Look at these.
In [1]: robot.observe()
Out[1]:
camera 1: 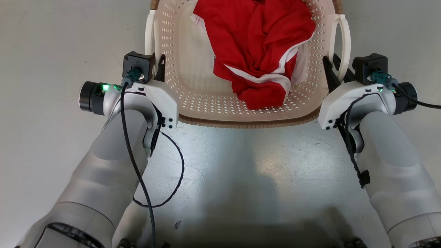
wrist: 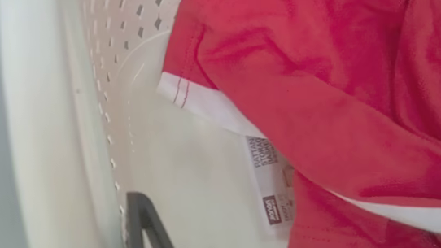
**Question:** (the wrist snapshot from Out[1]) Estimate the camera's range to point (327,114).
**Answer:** 19.3 cm

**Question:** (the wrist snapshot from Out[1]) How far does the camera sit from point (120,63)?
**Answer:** 20.5 cm

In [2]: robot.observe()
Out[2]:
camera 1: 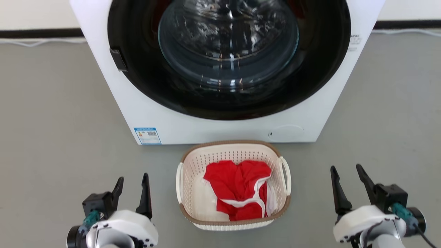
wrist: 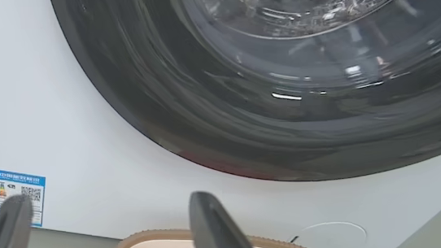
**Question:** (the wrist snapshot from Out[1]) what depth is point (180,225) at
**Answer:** 21.3 cm

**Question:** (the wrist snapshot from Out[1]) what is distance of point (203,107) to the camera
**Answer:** 22.5 cm

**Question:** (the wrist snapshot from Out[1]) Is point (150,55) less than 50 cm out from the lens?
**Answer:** yes

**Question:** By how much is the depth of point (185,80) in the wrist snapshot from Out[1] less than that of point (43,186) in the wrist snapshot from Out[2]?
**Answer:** 26.1 cm

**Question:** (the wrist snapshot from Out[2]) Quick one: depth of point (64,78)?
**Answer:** 38.1 cm

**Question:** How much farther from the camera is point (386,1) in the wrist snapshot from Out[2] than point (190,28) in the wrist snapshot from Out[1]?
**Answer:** 21.2 cm

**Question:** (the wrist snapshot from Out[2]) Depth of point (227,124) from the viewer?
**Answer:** 42.3 cm

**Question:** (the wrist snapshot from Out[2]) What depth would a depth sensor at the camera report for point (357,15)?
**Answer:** 42.7 cm

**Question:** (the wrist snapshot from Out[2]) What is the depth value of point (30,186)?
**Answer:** 47.7 cm

